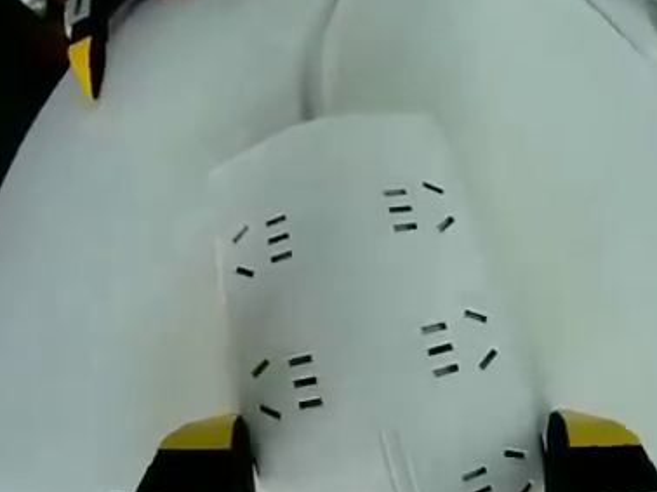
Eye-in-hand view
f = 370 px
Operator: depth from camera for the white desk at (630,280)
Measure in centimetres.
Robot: 11.6 cm
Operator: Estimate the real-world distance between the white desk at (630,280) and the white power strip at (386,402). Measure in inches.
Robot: 4.6 in
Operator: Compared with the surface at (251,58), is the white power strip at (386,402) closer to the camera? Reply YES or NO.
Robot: YES
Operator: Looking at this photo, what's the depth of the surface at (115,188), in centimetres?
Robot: 17.7 cm
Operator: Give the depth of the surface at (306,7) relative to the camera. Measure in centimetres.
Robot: 20.8 cm
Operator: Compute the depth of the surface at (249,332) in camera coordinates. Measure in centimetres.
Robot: 11.2 cm
